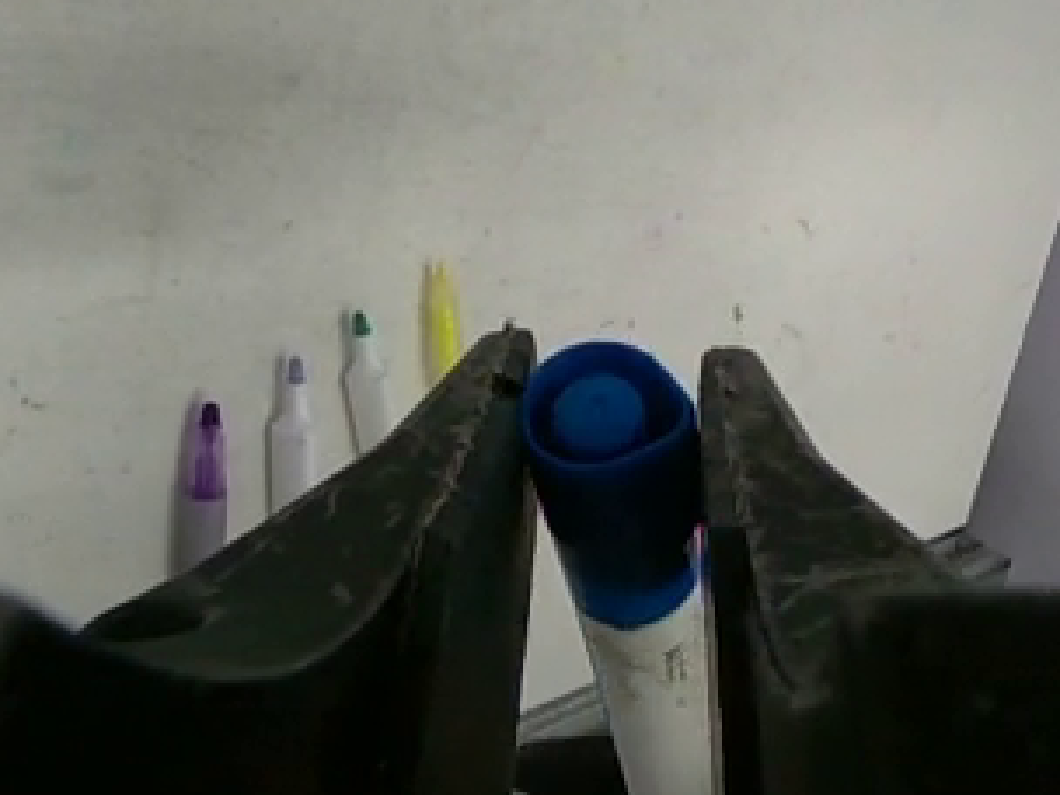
the blue cap at (608, 423) length estimate ... 0.027 m
measured depth of the yellow pen ... 0.401 m
the blue cap at (608, 423) depth ... 0.124 m
the blue cap at (608, 423) - width ... 0.012 m
